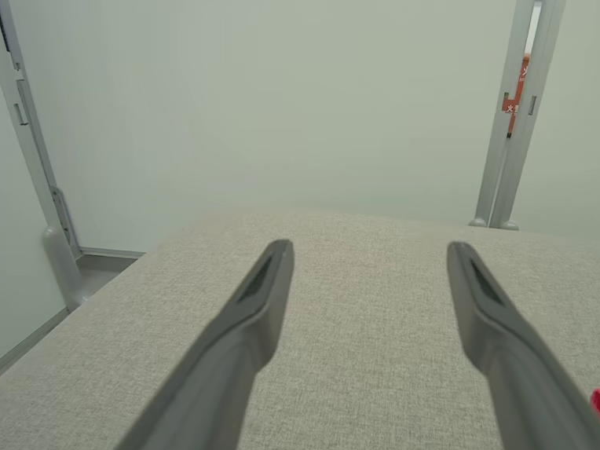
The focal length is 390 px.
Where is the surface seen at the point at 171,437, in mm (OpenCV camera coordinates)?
(-19, 32, 60)

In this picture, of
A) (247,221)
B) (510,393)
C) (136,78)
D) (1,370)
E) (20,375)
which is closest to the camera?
(510,393)

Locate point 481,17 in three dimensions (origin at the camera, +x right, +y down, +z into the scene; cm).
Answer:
(32.0, -37.1, 64.0)

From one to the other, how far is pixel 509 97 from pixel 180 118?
672 mm

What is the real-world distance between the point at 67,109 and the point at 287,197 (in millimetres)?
519

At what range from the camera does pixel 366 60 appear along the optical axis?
0.72 metres

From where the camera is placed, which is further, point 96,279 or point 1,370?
point 96,279

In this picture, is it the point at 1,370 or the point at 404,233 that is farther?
the point at 1,370

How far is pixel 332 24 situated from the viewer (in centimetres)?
71.0

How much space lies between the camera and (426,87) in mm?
713

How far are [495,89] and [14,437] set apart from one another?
0.80 m

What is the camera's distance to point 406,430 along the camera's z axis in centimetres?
22.9

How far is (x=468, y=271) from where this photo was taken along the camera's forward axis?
87mm

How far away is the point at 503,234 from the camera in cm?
45.8

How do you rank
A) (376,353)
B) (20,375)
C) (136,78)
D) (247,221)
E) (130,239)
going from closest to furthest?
(376,353) → (20,375) → (247,221) → (136,78) → (130,239)

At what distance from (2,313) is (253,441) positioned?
2.160ft

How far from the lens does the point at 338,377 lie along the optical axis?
0.881 feet

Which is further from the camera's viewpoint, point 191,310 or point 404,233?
point 404,233

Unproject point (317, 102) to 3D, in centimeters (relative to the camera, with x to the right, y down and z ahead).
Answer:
(3.7, -24.7, 77.6)

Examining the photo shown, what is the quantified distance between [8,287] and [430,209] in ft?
2.62

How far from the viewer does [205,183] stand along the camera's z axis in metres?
0.91

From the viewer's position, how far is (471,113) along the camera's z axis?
71.1 cm

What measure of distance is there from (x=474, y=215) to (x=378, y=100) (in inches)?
12.69
